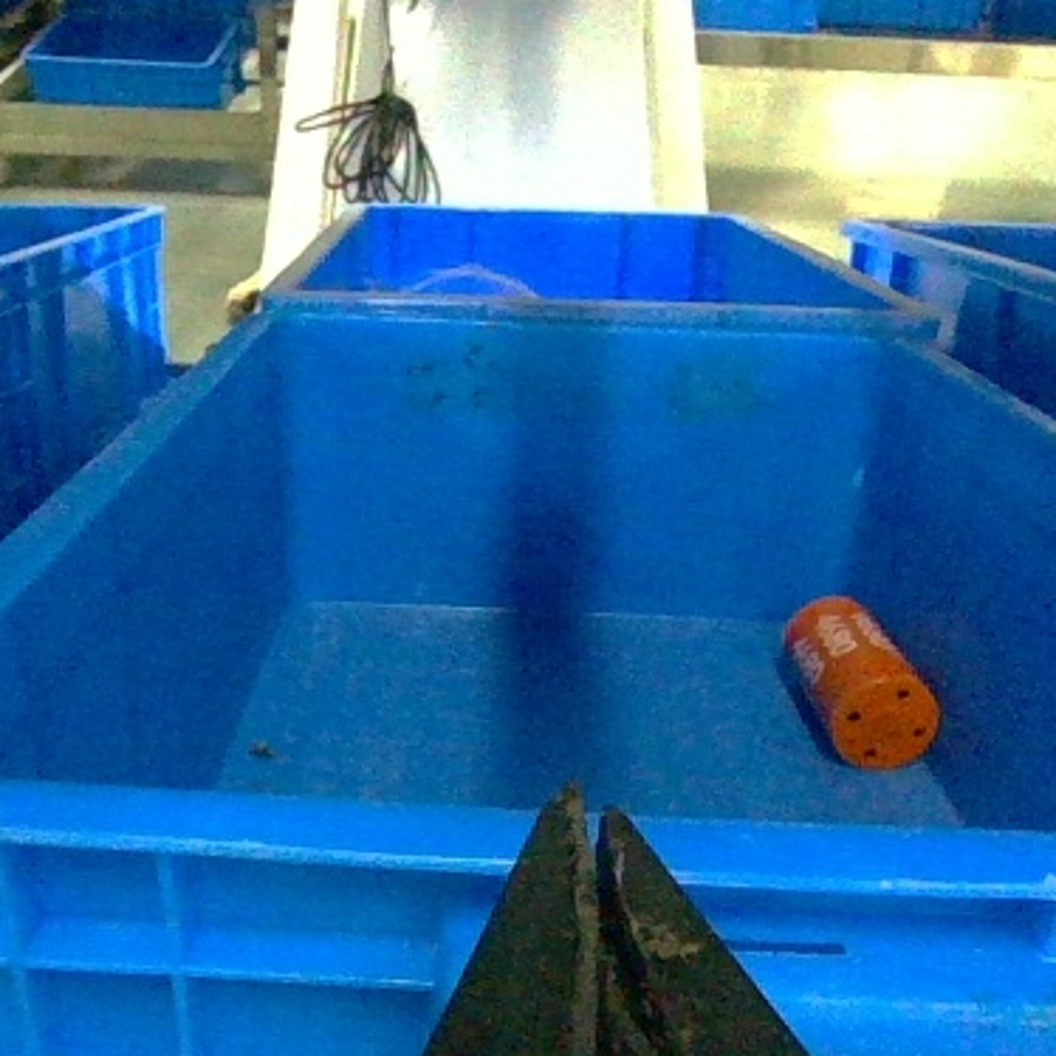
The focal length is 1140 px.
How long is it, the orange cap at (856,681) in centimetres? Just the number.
8.6
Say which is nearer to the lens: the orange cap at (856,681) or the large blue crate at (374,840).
large blue crate
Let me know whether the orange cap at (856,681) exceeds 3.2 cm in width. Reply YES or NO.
YES
